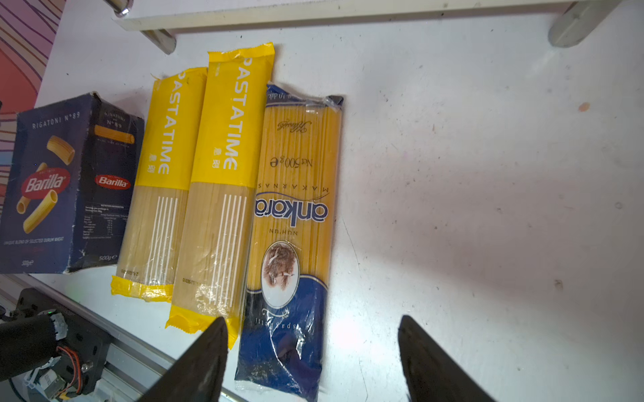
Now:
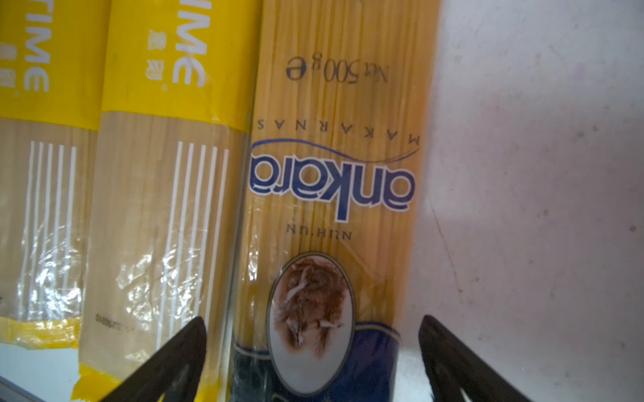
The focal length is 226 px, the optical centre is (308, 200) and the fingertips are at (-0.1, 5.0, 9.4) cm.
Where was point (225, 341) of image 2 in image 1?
[243, 290]
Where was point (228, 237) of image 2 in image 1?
[245, 238]
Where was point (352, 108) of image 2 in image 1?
[297, 177]
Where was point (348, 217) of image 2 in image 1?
[296, 225]
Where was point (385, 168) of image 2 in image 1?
[312, 202]
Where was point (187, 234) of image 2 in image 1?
[227, 237]
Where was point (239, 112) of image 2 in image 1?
[251, 180]
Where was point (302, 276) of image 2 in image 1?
[275, 252]
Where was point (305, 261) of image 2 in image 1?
[277, 245]
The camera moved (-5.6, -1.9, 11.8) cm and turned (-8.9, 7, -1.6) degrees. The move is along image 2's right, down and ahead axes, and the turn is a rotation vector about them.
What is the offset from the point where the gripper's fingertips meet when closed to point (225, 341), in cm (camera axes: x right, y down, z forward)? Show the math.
In image 1: (243, 290)
Lens distortion: small
Without the rotation = (243, 290) rotated by (8.9, -7, 1.6) degrees = (214, 252)
Disparity in y = 252 - 341 = -89 px
Pixels from centre = 252 - 200 = 52 px
Depth = (focal length * move down - pixels from centre * move ahead) / disparity = (226 * (-1.9) - 52 * 11.8) / (-89) = (-429.4 - 613.6) / (-89) = -1043 / (-89) = 11.7 cm
Right of the camera: about -4.3 cm
Down from the camera: about 6.9 cm
Offset = (right, down, depth) - fingertips = (-4.3, 6.9, 11.7) - (-0.1, 5.0, 9.4) = (-4.2, 1.9, 2.3) cm
Would closing now pinch that exact spot? no
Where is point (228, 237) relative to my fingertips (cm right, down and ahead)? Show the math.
In image 1: (245, 238)
Lens distortion: small, but non-square pixels can throw off triangulation
Depth by eye: about 11.7 cm
Right of the camera = (x - centre x) * depth / focal length = (228 - 308) * 11.7 / 226 = -4.1 cm
Down from the camera = (y - centre y) * depth / focal length = (237 - 200) * 11.7 / 226 = 1.9 cm
Offset = (right, down, depth) - fingertips = (-4.1, 1.9, 11.7) - (-0.1, 5.0, 9.4) = (-4.0, -3.1, 2.3) cm
Would closing now pinch that exact spot? no
